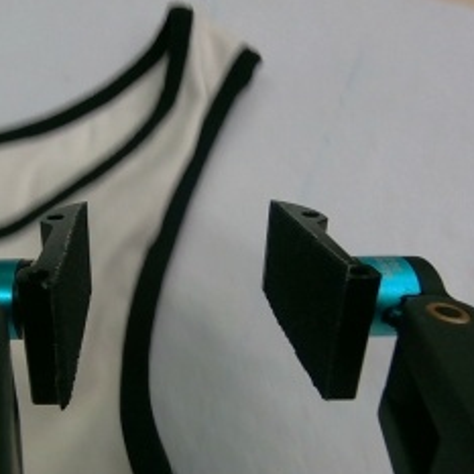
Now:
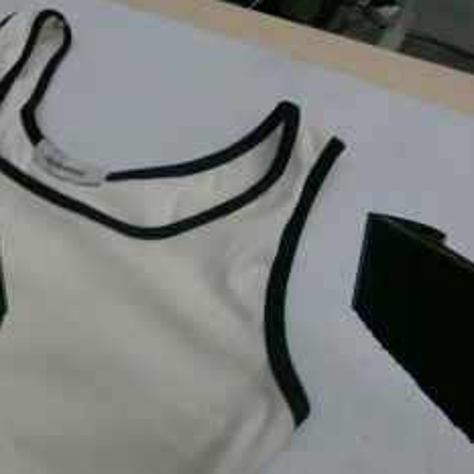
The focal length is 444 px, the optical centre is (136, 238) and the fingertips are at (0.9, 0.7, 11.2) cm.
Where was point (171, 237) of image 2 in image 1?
[19, 230]
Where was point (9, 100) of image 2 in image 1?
out of view
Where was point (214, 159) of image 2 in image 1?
[85, 107]
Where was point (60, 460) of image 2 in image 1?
out of view
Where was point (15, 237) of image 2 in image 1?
out of view
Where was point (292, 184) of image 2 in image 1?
[184, 123]
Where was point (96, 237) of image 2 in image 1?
out of view
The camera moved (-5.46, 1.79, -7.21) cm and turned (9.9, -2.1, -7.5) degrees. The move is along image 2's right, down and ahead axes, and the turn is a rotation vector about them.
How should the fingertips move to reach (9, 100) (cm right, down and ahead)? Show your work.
In image 1: out of view, so can't triangulate
Depth ≈ 31.9 cm
Right of the camera = (x - centre x) · depth / focal length = (9 - 136) · 31.9 / 444 = -9.1 cm
Down from the camera = (y - centre y) · depth / focal length = (100 - 238) · 31.9 / 444 = -9.9 cm
From the fingertips = (right, down, depth) - fingertips = (-9.1, -9.9, 31.9) - (0.9, 0.7, 11.2) = (-10.0, -10.6, 20.7) cm
Would closing now pinch that exact spot? no
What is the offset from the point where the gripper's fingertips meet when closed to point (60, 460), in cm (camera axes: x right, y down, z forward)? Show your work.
In image 1: out of view, so can't triangulate
Depth ≈ 17.5 cm
Right of the camera = (x - centre x) · depth / focal length = (60 - 136) · 17.5 / 444 = -3.0 cm
Down from the camera = (y - centre y) · depth / focal length = (460 - 238) · 17.5 / 444 = 8.8 cm
From the fingertips = (right, down, depth) - fingertips = (-3.0, 8.8, 17.5) - (0.9, 0.7, 11.2) = (-3.9, 8.1, 6.3) cm
Would closing now pinch that exact spot? no
